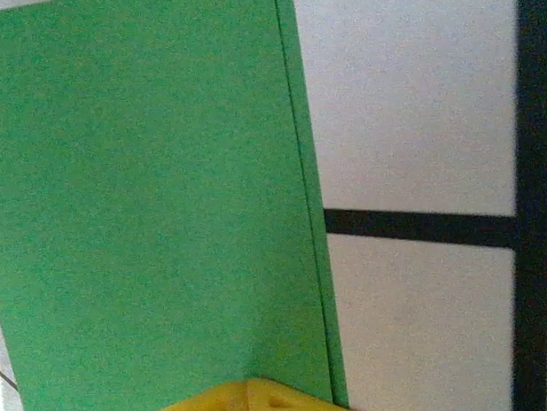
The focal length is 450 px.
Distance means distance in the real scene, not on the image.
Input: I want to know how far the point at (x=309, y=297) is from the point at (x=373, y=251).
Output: 1.5 centimeters.
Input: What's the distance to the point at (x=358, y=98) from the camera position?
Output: 6.3 centimeters.
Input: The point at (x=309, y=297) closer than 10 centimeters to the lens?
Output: Yes.
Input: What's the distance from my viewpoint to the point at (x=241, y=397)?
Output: 7.8 centimeters.
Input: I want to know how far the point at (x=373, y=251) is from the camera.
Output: 6.6 centimeters.
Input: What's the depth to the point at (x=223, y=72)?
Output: 7.6 centimeters.
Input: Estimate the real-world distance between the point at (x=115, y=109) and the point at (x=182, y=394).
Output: 6.3 centimeters.
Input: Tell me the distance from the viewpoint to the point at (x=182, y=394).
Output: 9.8 centimeters.
